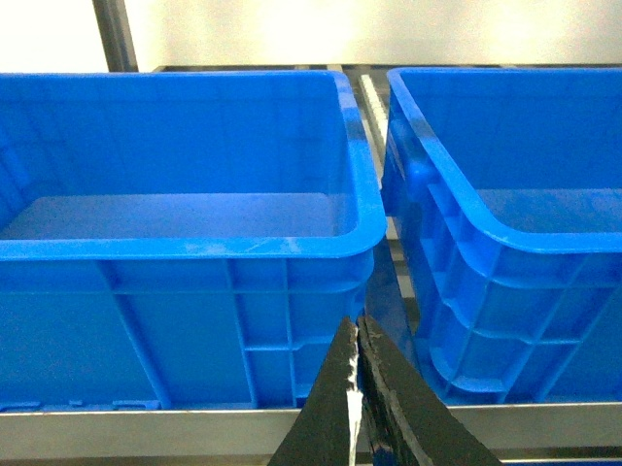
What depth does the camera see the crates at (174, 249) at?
18.4 centimetres
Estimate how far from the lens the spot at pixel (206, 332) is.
22.4 centimetres
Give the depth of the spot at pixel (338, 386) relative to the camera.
7.3 centimetres
